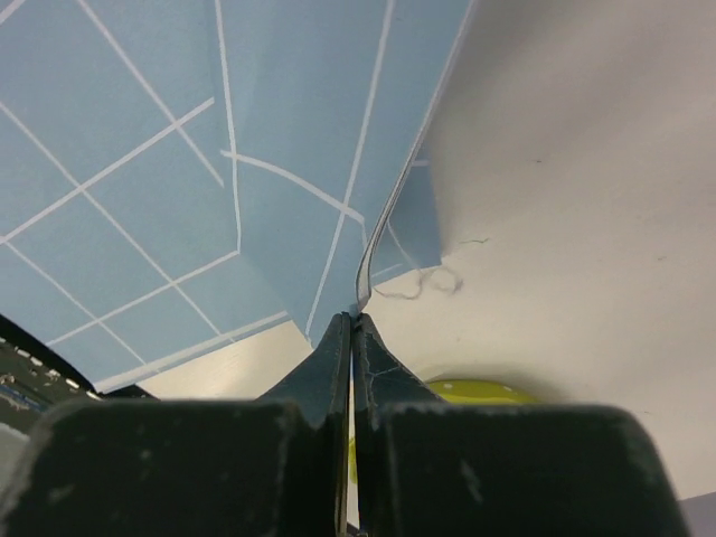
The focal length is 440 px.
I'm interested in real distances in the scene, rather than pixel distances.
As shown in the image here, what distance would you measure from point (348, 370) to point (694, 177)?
0.780 feet

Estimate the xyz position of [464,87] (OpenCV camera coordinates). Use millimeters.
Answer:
(53, -90, 216)

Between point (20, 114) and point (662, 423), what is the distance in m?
0.50

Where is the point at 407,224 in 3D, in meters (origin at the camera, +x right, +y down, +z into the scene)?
(0.030, -0.027, 0.263)

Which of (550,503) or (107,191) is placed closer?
(550,503)

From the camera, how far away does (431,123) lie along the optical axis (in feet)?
0.75

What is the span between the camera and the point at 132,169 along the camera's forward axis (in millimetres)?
263

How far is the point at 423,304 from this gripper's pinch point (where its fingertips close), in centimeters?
15.6

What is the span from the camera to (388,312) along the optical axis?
0.30 meters

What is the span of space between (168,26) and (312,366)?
201 mm

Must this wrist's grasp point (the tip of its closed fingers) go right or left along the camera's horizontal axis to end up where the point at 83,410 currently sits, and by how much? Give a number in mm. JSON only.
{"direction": "left", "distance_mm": 20}

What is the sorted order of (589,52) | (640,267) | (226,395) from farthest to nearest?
(226,395) → (640,267) → (589,52)

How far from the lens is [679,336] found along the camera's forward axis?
0.30 metres

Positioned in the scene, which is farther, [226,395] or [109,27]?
[226,395]

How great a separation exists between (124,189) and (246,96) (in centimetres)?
10.7

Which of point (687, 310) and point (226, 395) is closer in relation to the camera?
point (687, 310)

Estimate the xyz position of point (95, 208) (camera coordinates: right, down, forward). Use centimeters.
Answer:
(-17.0, -4.0, 28.1)

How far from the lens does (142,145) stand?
0.25 metres

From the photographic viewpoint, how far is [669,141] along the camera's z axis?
0.729ft

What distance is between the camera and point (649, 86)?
0.683 feet

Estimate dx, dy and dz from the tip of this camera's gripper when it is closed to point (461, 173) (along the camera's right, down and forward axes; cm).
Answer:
(5.9, -7.0, 9.3)

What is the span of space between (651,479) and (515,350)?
304 mm

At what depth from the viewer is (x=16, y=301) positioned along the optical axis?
13.00 inches

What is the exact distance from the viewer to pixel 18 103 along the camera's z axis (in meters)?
0.24

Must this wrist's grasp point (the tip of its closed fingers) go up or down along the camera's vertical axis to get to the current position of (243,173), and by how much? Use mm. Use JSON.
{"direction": "up", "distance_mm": 73}

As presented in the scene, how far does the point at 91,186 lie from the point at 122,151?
0.118 ft

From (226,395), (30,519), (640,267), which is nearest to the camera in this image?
(30,519)
